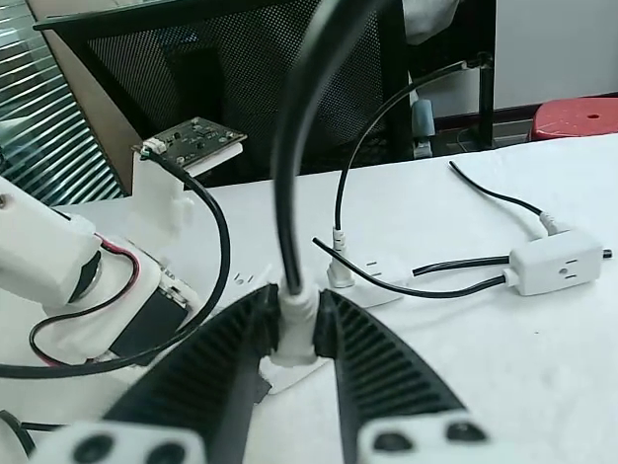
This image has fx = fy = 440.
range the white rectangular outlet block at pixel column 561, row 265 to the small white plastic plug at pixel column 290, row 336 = 21.9 cm
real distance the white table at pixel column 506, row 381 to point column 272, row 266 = 18.1 cm
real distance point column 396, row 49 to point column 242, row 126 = 24.9 cm
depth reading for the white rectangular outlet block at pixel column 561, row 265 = 27.3 cm
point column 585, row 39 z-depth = 142.3 cm
